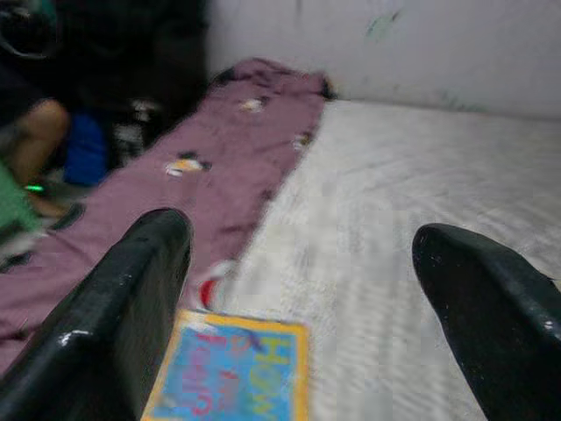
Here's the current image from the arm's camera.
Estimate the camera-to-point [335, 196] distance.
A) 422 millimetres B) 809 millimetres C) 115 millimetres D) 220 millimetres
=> B)
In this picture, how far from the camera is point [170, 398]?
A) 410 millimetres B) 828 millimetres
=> A)
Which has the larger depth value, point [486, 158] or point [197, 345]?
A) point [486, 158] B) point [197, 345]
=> A)
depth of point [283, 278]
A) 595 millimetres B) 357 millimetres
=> A)
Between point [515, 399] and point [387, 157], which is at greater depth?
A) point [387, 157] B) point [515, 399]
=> A)
